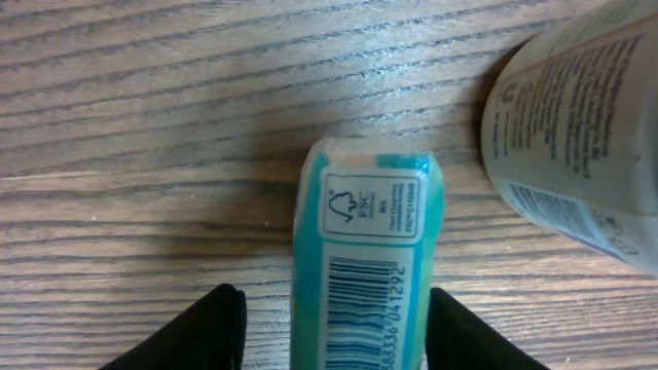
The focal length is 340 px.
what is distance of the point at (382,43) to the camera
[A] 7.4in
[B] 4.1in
B
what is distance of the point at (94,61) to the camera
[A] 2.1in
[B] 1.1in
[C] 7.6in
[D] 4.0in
D
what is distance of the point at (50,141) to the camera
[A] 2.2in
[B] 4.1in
B
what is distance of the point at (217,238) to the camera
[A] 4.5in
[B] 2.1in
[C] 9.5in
A
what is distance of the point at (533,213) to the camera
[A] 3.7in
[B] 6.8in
A
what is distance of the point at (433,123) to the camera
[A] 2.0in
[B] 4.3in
B
